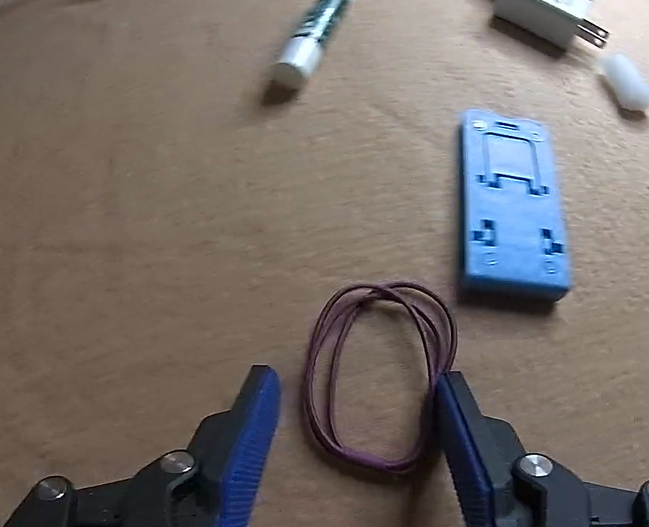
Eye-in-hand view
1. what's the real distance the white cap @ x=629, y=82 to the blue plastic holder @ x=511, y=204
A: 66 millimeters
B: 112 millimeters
B
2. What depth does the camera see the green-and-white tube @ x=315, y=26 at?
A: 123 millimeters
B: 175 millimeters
B
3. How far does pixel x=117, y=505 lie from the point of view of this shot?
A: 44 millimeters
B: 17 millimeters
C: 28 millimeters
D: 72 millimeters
D
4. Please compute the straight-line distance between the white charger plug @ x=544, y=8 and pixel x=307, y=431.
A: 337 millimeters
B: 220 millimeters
B
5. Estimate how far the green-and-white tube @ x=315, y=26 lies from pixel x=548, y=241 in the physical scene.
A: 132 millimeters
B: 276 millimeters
A
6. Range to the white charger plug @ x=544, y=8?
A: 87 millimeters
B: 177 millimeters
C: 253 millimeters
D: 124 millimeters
B
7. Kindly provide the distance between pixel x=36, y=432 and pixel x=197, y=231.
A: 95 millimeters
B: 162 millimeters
A
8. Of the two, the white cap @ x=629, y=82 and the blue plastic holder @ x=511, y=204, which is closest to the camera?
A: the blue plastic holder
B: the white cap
A
